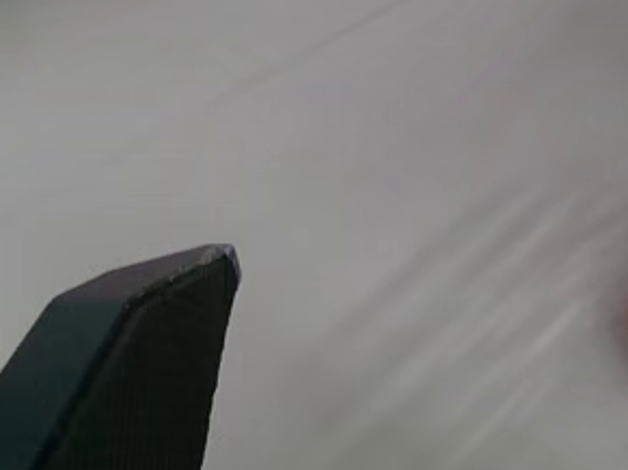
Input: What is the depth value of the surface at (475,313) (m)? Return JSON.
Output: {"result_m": 0.304}
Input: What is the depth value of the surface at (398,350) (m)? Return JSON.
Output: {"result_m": 0.294}
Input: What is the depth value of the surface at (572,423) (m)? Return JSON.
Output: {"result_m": 0.270}
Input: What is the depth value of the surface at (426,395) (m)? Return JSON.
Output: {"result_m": 0.280}
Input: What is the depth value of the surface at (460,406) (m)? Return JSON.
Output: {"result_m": 0.277}
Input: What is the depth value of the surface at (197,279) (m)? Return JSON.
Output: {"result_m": 0.089}
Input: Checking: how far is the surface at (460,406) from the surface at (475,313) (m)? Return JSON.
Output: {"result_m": 0.040}
